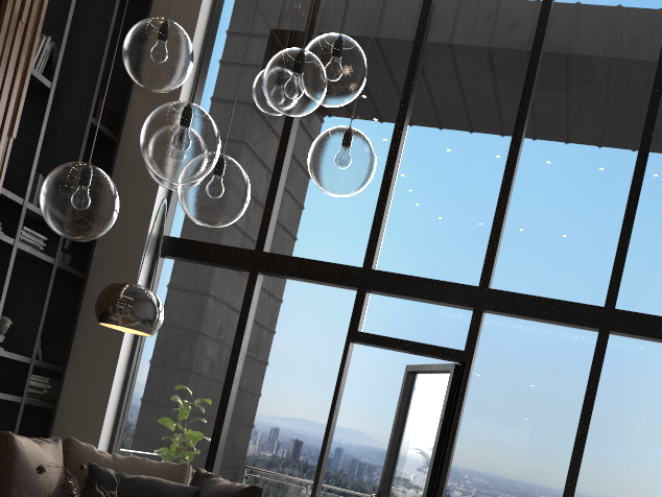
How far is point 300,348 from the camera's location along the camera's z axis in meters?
6.85

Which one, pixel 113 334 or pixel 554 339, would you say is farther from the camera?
pixel 113 334

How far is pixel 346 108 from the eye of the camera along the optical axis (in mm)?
7269

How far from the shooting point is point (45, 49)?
254 inches

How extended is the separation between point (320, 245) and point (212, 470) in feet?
6.15

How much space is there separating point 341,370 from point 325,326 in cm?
40

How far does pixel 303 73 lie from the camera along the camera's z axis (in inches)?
106

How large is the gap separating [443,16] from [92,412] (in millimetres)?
3973

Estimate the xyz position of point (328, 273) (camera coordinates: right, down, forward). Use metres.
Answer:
(-0.02, 0.19, 6.84)

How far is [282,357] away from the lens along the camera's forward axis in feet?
22.5

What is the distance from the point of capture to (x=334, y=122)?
7.26 meters

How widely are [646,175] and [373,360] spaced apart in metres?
18.4

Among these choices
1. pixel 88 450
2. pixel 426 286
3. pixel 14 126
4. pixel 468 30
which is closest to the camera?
pixel 88 450

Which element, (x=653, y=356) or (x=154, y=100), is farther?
(x=154, y=100)

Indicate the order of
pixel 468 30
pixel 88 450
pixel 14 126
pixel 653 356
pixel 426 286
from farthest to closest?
1. pixel 468 30
2. pixel 426 286
3. pixel 653 356
4. pixel 14 126
5. pixel 88 450

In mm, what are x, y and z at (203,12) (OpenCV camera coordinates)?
(-1002, -1802, 7543)

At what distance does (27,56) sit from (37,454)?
261cm

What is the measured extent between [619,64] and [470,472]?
3042 millimetres

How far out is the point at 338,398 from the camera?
6.60 meters

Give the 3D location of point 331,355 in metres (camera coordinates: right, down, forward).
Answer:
(0.01, 0.79, 6.77)

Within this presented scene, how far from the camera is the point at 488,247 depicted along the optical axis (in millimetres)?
6592

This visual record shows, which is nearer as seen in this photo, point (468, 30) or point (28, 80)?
point (28, 80)

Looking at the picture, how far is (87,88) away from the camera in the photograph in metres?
6.99
